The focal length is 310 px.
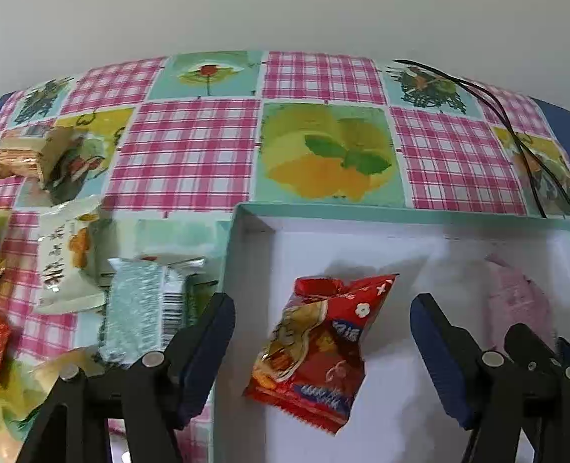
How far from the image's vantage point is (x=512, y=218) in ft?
0.60

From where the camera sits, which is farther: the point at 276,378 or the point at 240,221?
the point at 240,221

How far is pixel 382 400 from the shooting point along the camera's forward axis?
153 mm

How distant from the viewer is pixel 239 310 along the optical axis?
0.18 meters

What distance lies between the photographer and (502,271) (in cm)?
16.2

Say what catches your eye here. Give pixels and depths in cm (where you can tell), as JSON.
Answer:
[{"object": "tablecloth", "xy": [190, 144], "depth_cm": 24.0}, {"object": "red snack packet", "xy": [316, 351], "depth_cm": 12.7}, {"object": "black cable", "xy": [516, 139]}]

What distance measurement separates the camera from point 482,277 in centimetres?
18.7

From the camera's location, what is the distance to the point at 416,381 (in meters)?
0.16

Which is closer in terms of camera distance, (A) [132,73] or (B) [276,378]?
(B) [276,378]

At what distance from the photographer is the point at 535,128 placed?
27.5 centimetres

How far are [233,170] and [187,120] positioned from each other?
77 mm

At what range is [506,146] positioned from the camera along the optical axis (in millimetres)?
252

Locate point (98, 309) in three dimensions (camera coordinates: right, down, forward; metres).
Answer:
(-0.130, 0.054, 0.180)

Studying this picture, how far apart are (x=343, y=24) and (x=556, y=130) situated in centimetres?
32.2

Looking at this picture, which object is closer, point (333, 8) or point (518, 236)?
point (518, 236)

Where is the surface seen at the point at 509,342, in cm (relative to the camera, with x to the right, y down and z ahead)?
(11.1, 5.8, 11.8)

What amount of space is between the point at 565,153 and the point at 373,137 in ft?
0.91

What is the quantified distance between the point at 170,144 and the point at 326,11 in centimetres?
21.9
